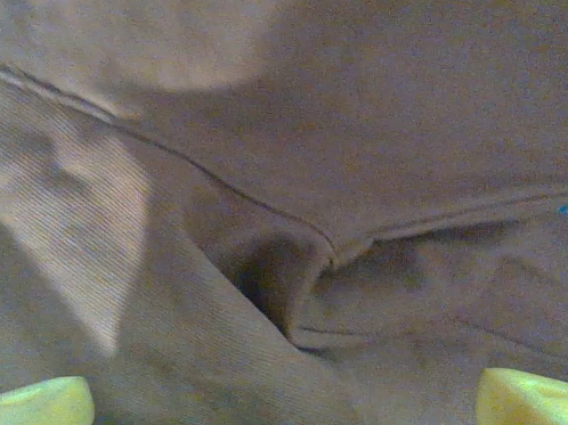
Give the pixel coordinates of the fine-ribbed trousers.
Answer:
(382, 92)

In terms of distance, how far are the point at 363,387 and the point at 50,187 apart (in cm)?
9.8

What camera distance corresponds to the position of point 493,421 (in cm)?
8.8

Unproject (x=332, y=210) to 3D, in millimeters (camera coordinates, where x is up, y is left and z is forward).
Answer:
(1, -13, 125)

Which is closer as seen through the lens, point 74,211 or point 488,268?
point 74,211

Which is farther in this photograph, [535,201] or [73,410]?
[535,201]

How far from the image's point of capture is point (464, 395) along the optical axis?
0.137m

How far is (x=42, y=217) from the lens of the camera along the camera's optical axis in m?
0.098

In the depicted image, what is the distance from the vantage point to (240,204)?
11.6cm

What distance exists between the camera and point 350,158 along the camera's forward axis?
12.7 centimetres

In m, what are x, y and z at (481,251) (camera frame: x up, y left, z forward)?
(-0.013, -0.066, 0.149)

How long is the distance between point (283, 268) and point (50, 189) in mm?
59

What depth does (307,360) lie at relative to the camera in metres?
0.117

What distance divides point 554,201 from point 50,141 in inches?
5.93

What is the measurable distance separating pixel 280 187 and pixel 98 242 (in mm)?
47

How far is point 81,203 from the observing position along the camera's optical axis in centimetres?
9.8

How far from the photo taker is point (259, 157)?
0.384ft

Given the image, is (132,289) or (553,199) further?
(553,199)
